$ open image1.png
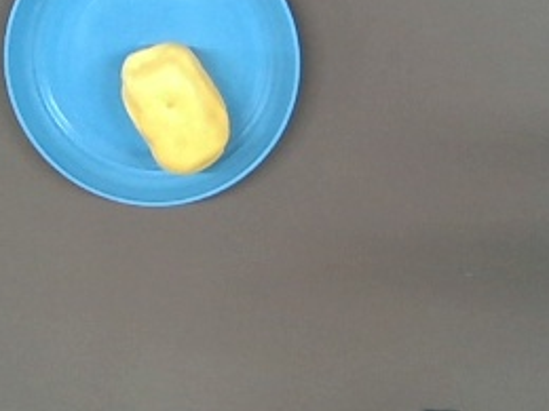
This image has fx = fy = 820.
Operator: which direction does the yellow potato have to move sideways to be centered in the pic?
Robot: right
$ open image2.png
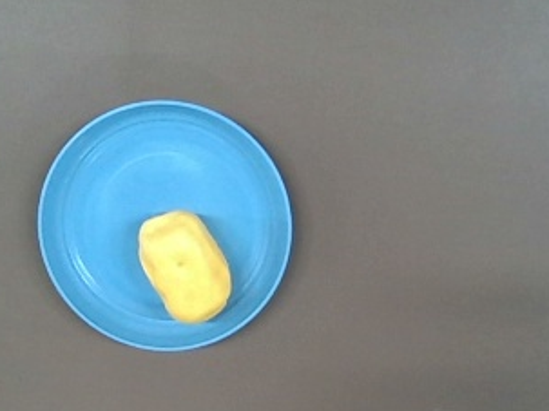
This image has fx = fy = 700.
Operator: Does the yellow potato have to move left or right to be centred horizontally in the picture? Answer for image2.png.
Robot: right
